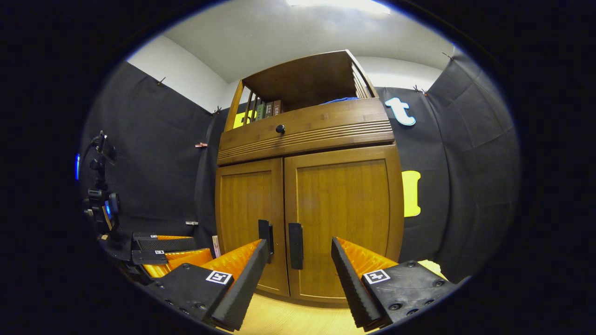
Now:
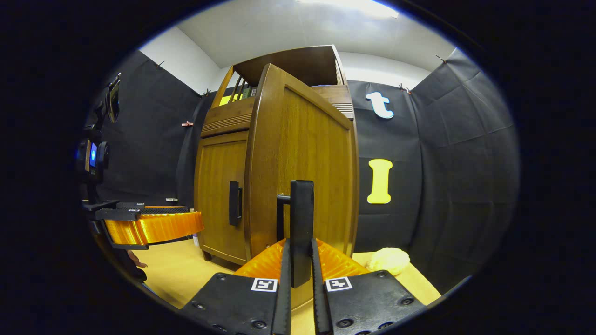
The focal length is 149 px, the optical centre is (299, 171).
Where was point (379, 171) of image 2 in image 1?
[408, 183]
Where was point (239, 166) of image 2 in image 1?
[265, 200]
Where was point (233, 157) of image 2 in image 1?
[258, 189]
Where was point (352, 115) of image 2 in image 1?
[391, 135]
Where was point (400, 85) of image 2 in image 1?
[415, 87]
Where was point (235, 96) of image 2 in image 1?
[250, 112]
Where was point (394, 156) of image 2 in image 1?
[421, 166]
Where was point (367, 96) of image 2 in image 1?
[386, 102]
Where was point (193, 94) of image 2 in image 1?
[204, 113]
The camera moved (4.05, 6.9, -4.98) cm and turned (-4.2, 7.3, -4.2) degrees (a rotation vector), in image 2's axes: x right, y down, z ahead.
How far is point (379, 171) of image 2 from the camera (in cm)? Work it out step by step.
Match in image 1: (408, 183)
Lens distortion: too large to triangulate
Depth by eye ≈ 82.3 cm
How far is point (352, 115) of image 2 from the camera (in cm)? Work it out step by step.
Match in image 1: (391, 135)
Lens distortion: too large to triangulate
Depth by eye ≈ 35.4 cm
